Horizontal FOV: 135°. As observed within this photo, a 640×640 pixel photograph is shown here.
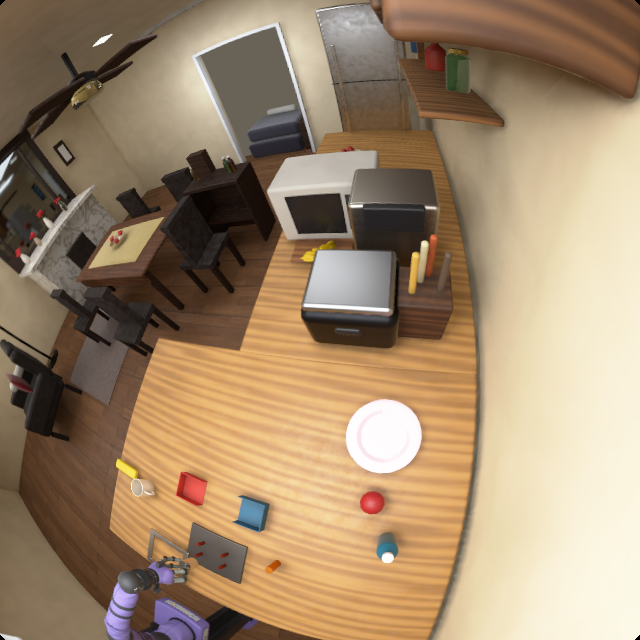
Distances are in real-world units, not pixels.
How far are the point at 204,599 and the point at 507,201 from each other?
10.522 feet

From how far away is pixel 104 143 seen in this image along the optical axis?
3.562 metres

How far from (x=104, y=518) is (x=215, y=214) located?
3.739 metres

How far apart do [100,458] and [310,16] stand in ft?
19.489

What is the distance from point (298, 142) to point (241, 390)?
14.088 feet

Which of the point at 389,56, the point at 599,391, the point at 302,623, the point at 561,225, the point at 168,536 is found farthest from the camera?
the point at 389,56

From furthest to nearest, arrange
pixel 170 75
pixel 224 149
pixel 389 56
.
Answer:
pixel 224 149 > pixel 170 75 > pixel 389 56

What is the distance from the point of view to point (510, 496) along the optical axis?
48.2 centimetres

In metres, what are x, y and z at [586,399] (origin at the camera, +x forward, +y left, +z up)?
(0.300, -0.475, -0.142)

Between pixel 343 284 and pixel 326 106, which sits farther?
pixel 326 106

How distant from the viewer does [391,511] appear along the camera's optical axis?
77.5 cm

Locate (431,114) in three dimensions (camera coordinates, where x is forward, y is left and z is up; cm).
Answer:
(64.1, -35.8, 65.9)

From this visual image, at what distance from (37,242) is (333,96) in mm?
5044

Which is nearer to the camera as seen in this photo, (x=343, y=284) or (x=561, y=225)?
(x=561, y=225)

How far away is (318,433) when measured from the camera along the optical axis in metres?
0.979

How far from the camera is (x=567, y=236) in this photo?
1.248 feet

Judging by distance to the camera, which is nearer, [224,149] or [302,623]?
[302,623]

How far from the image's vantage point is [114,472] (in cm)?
194.2

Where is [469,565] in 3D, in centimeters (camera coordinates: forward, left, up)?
(53.1, -49.5, -81.3)

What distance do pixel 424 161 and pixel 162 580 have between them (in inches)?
105.92

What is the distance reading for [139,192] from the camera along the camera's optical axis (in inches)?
192.57

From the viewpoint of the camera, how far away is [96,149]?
3.431 m

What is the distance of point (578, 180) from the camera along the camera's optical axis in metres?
0.303
